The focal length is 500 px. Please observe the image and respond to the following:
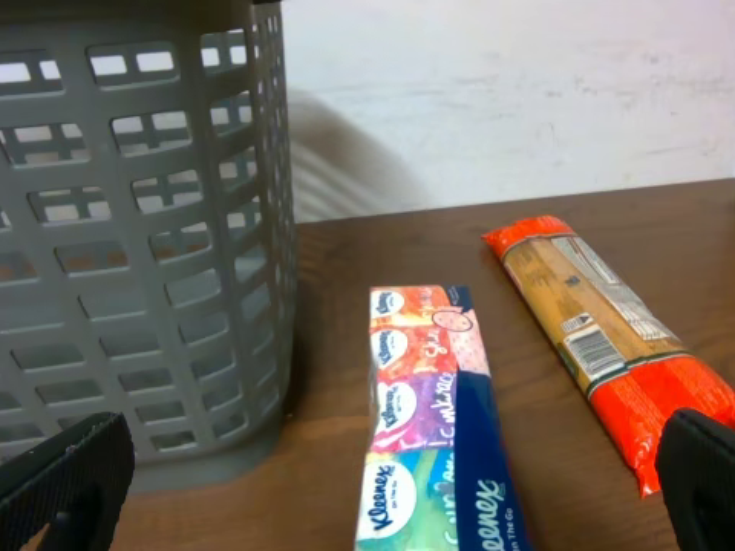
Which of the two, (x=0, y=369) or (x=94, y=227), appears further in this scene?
(x=0, y=369)

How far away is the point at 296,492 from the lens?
11.43 inches

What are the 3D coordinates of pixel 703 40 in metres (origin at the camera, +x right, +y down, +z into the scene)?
(0.394, -0.275, 0.552)

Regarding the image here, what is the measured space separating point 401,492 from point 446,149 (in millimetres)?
465

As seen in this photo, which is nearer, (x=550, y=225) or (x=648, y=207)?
(x=550, y=225)

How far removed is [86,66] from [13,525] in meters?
0.143

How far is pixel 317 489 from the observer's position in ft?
0.954

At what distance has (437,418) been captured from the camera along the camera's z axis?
0.245 m

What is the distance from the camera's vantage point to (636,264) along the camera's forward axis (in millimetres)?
474

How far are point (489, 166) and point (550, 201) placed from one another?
0.094m

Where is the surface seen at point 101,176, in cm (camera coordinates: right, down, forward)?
(-9.4, -3.5, 18.1)

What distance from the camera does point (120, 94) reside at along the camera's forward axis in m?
0.168

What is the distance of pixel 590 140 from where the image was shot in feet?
1.977

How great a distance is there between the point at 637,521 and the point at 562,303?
16.6 cm

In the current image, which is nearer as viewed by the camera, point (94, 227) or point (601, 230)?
point (94, 227)

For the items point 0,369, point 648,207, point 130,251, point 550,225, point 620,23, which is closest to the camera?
point 130,251

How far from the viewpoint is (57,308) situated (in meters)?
0.208

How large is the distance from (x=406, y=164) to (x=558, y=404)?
364mm

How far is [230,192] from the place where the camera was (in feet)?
0.687

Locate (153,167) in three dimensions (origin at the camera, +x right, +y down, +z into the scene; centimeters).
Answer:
(-7.7, -3.9, 18.4)

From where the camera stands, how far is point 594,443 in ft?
0.972

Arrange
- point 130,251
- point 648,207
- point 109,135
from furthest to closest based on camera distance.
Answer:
point 648,207 → point 130,251 → point 109,135

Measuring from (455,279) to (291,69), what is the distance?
0.287 meters
